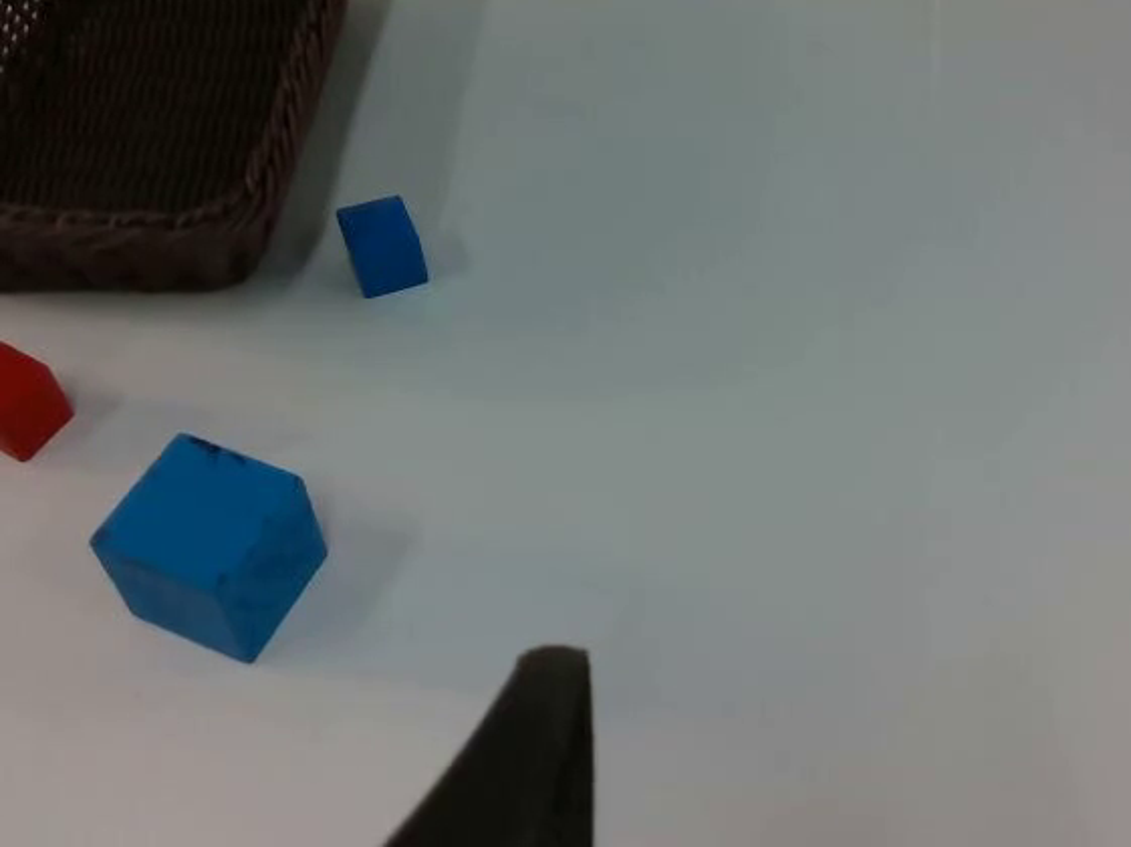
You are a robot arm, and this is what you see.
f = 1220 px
Prompt: Gust hitting the basket at (172, 9) on its outward-facing side: would it move right or left in the photo?
Response: right

Prompt: In an unmirrored copy of the camera image, which side of the red block at (33, 402) would the blue cube at (212, 545) appear on: right or left?
Response: right

Prompt: Tearing strips off a print of this image starting at its bottom, which of the blue cube at (212, 545) or the red block at (33, 402) is torn away first?
Response: the blue cube

Prompt: Which is safer from a crop that removes the bottom part of the photo, the red block at (33, 402) or the blue cube at (212, 545)?
Response: the red block

